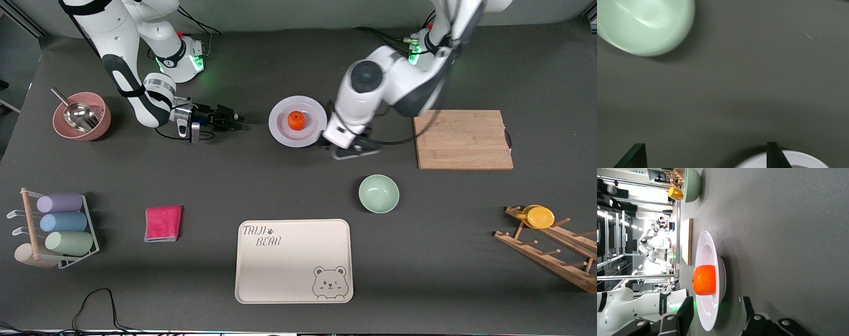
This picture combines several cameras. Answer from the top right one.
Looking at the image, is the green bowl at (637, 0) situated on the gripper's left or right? left
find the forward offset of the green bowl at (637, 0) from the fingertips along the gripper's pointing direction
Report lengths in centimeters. 16.3
